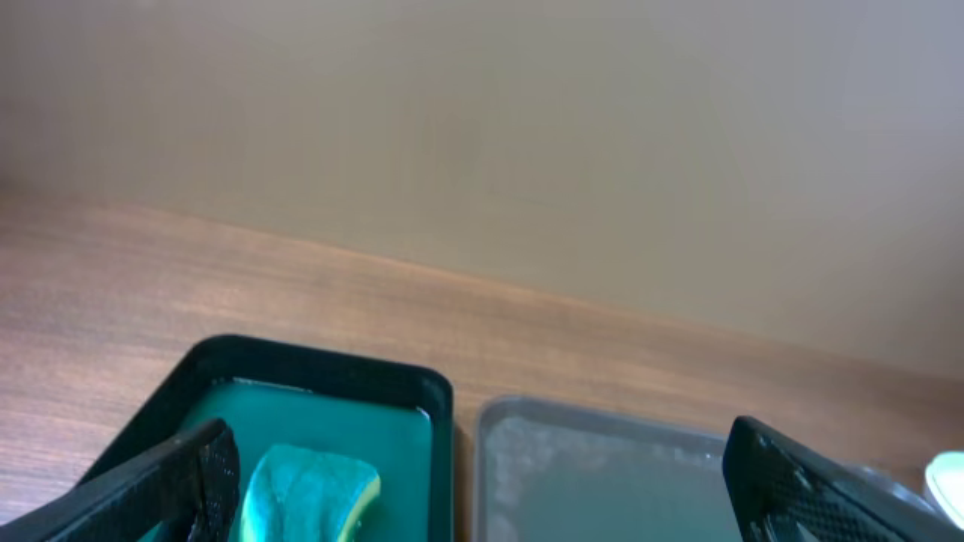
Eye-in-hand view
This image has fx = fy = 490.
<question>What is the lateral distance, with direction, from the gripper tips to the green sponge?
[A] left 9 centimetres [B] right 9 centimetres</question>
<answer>A</answer>
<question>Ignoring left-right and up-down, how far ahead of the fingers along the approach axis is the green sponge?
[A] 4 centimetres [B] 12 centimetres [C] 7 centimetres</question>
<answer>B</answer>
